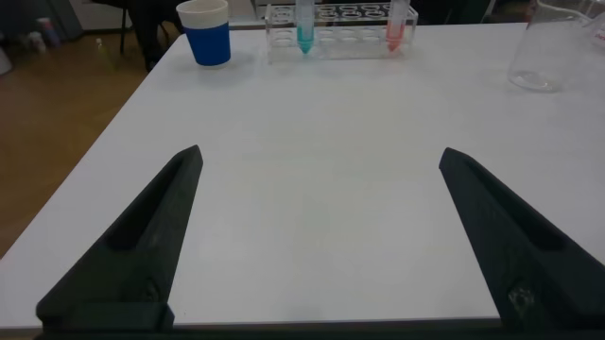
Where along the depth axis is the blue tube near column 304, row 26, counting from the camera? Estimated at 48.0 centimeters.
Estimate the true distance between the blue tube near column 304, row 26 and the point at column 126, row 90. 187.4 centimeters or so.
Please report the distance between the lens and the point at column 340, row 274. Approximately 23.6 centimeters.
